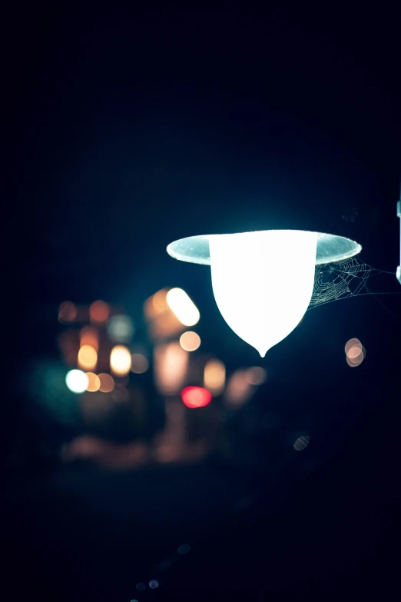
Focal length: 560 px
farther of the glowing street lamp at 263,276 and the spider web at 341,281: spider web
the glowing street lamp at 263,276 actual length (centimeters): 32.5
